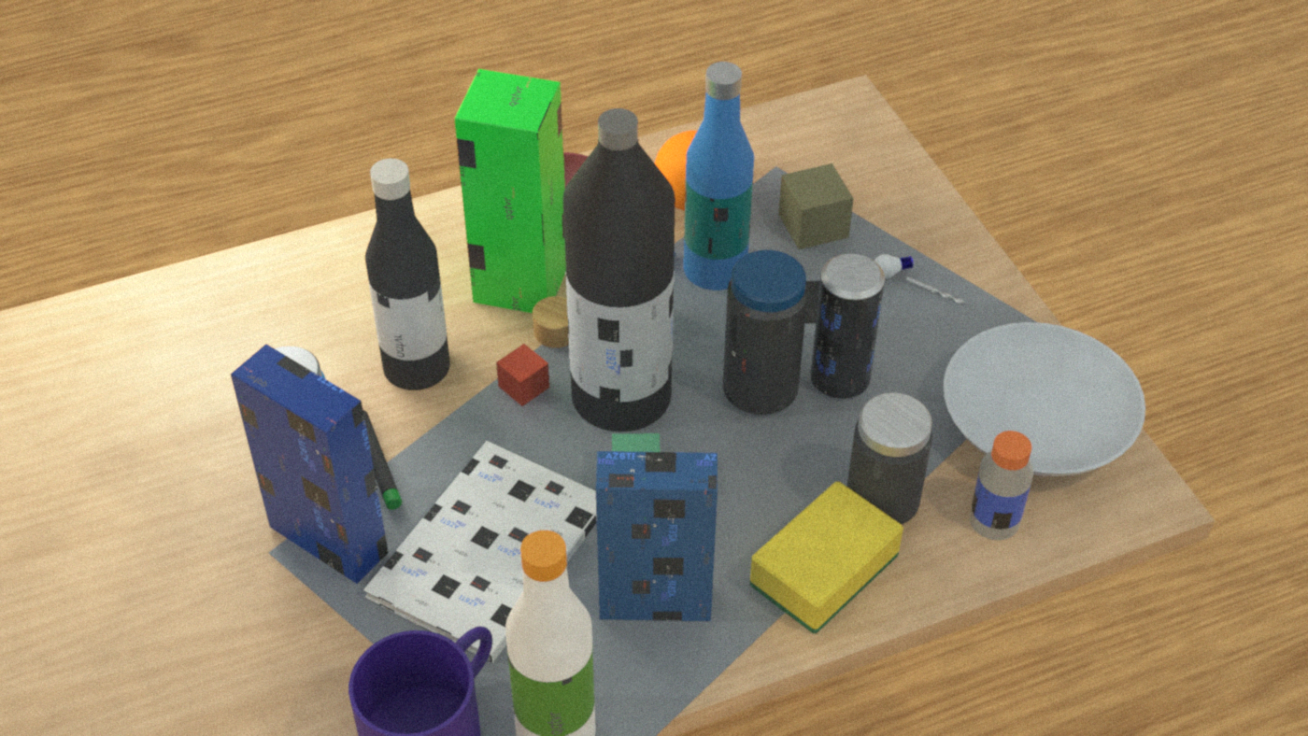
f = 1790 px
**How far away from the viewer does the jar @ (891, 454) sit? [m]**
about 1.40 m

**Find the distance between the bottle @ (1002, 487) and the camera. [m]**
about 1.42 m

**Looking at this photo, what's the depth of the sponge @ (825, 557)? [m]**
about 1.41 m

**Is the spot at pixel (225, 554) located more distant from the camera compared to the spot at pixel (1272, 624)? Answer yes or no.**
no

**Where along the depth axis is the spot at pixel (28, 557), counting from the camera? [m]**
about 1.45 m

